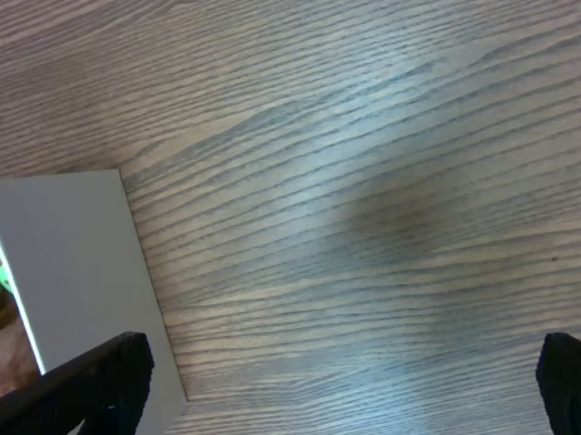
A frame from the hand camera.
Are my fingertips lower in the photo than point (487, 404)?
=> no
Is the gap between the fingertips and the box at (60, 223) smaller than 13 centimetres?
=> no
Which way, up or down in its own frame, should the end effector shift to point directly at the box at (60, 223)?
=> down
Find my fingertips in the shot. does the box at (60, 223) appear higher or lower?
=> higher
